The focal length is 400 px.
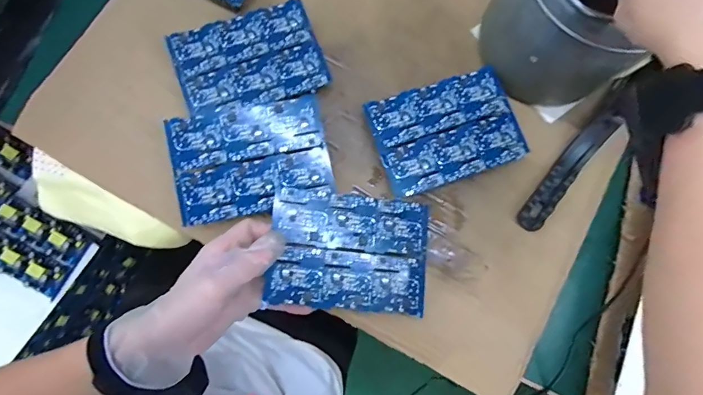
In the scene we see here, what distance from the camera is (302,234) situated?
1.083 ft

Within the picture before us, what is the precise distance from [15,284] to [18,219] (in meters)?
0.091

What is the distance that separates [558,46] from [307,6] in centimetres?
24.1

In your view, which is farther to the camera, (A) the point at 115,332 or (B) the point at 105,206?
(B) the point at 105,206

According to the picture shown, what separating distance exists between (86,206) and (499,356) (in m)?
0.411

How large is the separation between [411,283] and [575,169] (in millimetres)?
199

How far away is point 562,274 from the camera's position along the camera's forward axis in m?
0.367

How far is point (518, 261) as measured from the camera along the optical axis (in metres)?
0.368

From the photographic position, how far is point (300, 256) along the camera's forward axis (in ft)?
1.075

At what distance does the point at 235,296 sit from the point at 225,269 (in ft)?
0.098

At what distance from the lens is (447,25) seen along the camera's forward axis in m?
0.416

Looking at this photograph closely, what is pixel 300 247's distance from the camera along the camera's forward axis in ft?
1.078

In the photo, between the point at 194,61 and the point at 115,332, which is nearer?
the point at 115,332

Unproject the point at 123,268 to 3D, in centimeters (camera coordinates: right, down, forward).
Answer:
(-41.8, 13.0, 72.8)

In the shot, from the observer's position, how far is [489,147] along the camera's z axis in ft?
1.225

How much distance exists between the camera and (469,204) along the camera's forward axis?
38.3cm

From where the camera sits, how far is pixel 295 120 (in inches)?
14.17

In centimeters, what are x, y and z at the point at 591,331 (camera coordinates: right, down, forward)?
(22.0, 12.2, 36.6)

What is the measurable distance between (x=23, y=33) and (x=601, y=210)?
1.950 feet

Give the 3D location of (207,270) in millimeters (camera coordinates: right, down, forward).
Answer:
(-109, 55, 302)
